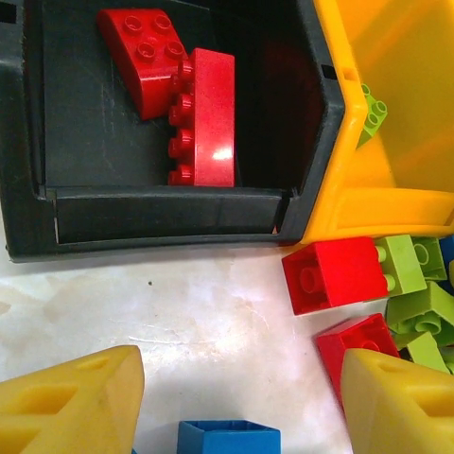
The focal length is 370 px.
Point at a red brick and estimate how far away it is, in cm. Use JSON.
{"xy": [336, 274], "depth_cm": 17.9}
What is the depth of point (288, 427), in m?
0.177
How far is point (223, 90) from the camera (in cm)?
16.7
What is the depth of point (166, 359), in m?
0.164
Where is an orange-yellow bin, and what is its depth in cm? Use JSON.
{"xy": [416, 113], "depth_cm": 24.6}
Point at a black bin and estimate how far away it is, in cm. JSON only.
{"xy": [14, 142], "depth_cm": 10.7}
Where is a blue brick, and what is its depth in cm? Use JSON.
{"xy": [227, 437], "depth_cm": 13.4}
